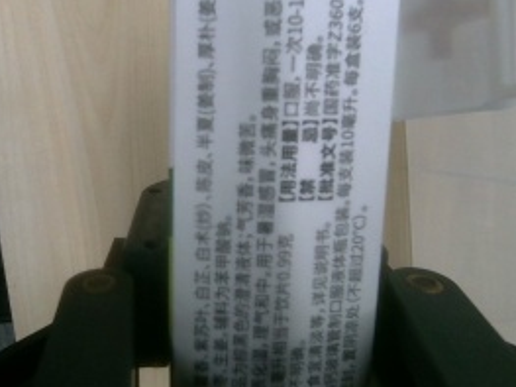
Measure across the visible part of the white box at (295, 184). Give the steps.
True size ≈ 3.2 cm
Endpoints: (172, 183), (386, 185)
Size in pixels = √((386 − 172)² + (185 − 183)²) = 214 px
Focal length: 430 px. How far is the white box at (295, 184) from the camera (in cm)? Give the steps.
Distance from the camera = focal length × true size / size in pixels = 430 × 3.2 / 214 = 6.4 cm
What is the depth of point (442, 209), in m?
0.237
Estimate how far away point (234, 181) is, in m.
0.062
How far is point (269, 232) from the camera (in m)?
0.063
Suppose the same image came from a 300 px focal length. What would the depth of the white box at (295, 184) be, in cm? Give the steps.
Distance from the camera = focal length × true size / size in pixels = 300 × 3.2 / 214 = 4.5 cm
